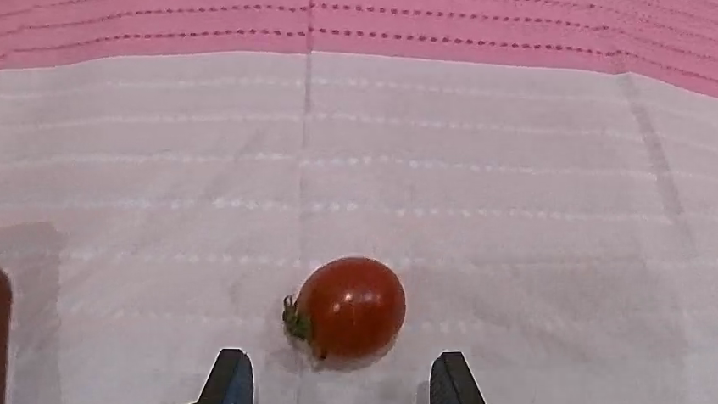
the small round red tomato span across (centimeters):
3.1
